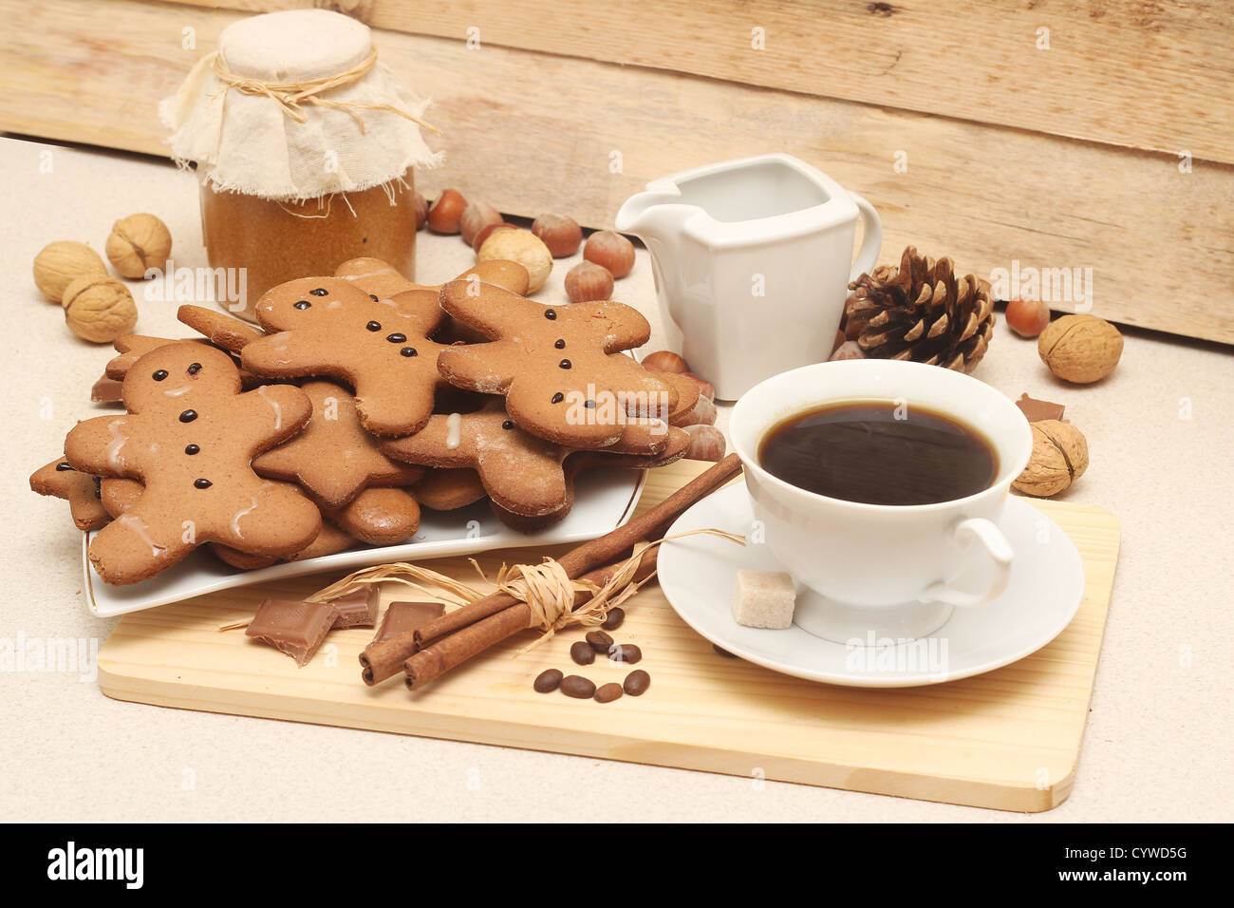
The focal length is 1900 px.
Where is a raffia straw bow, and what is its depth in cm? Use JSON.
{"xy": [523, 586], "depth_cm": 67.9}
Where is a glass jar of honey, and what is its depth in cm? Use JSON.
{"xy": [299, 151], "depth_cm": 83.1}
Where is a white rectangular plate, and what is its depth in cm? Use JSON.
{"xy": [432, 539], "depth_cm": 70.4}
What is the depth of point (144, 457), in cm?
68.2
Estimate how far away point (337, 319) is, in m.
0.740
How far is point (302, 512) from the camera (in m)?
0.676
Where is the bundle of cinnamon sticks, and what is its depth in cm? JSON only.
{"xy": [516, 614], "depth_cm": 67.4}
